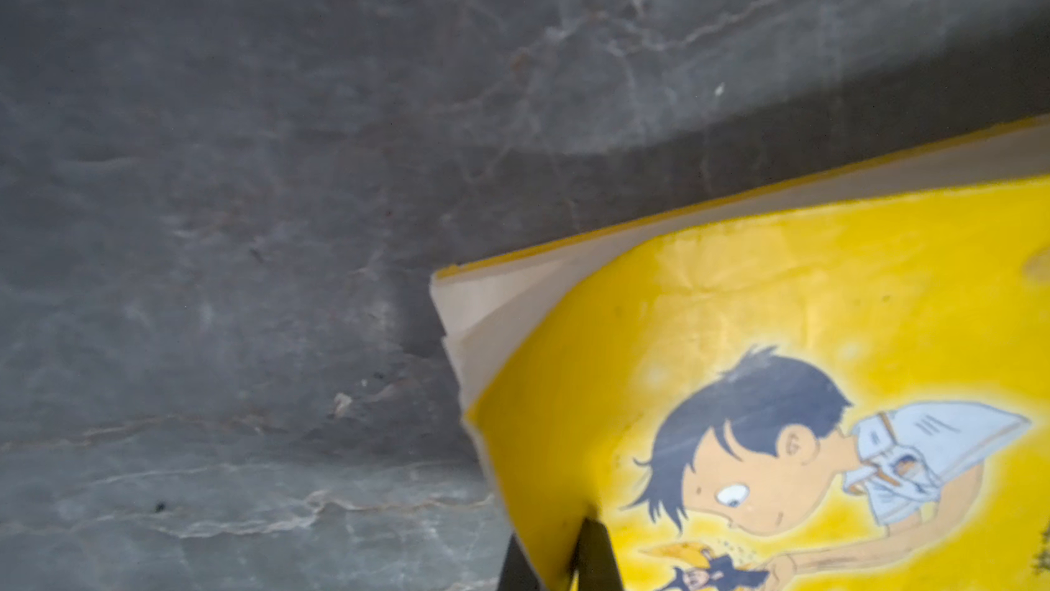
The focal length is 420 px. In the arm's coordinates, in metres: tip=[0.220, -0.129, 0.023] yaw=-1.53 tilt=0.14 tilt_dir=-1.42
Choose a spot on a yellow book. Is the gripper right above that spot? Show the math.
Yellow book: at (817, 381)
Where the gripper would land: (546, 557)
Gap right in the picture: about 0.060 m
Gap up in the picture: about 0.036 m
Picture right, in the arm's axes = (cos(yaw), sin(yaw)) = (cos(-1.53), sin(-1.53)) = (0.041, -0.999)
Picture up, in the arm's axes = (-sin(yaw), cos(yaw)) = (0.999, 0.041)
Move = gap right * picture right + gap up * picture up = 0.060 * (0.041, -0.999) + 0.036 * (0.999, 0.041) = (0.038, -0.058) m
Goal = tip + move = (0.220, -0.129) + (0.038, -0.058) = (0.258, -0.187) m
Length of the move = sqrt(0.038^2 + (-0.058)^2) = 0.069 m
Lined up (within 0.02 m)? 0.069 >= 0.02, so no
